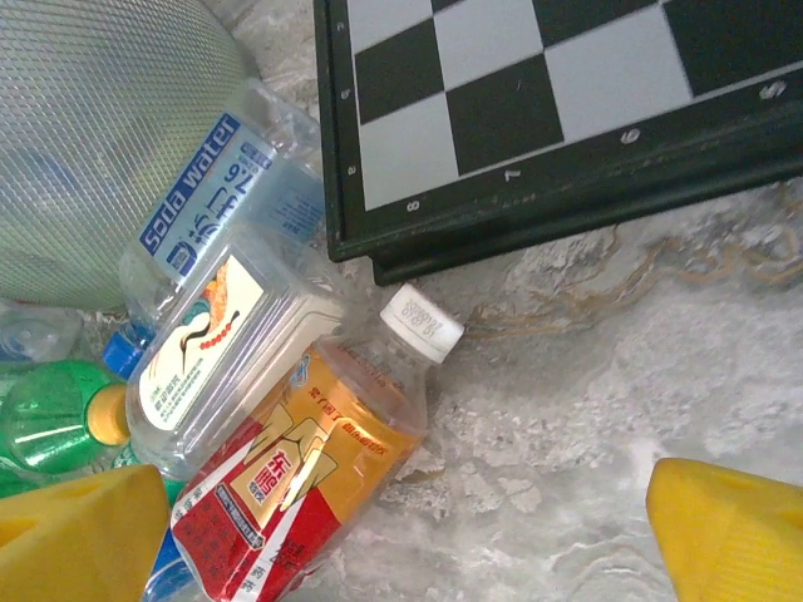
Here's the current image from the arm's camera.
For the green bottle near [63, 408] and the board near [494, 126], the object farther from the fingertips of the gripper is the green bottle.
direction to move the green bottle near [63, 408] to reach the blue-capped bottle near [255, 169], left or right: right
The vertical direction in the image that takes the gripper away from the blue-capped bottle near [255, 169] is down.
